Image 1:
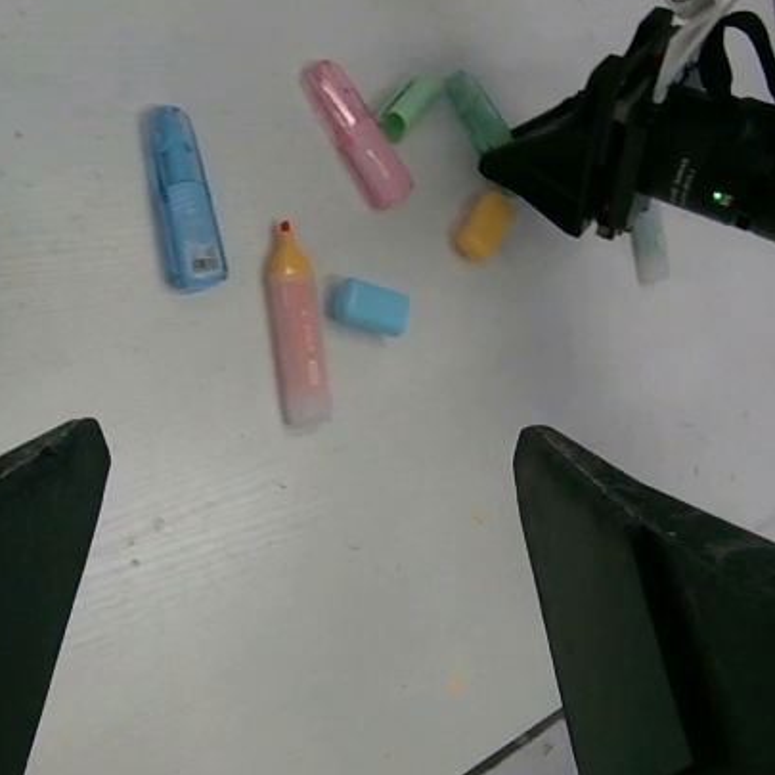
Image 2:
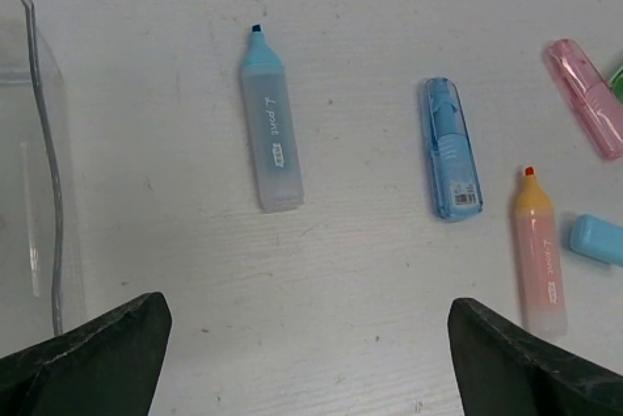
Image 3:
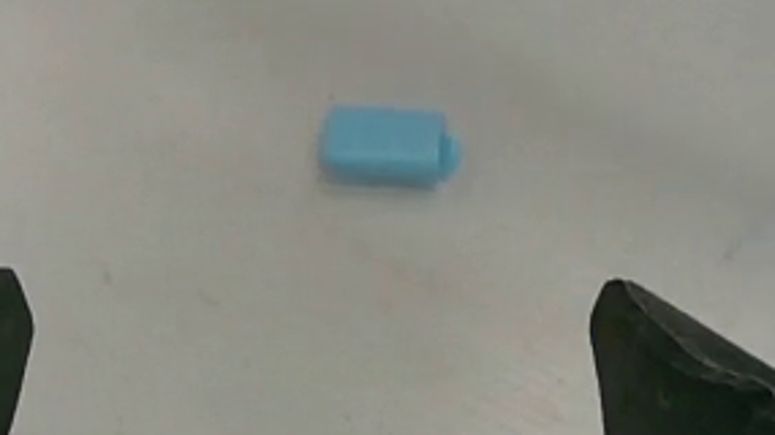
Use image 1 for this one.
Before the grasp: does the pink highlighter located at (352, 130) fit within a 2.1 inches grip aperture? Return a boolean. True
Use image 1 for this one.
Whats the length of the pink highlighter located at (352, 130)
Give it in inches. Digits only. 3.4
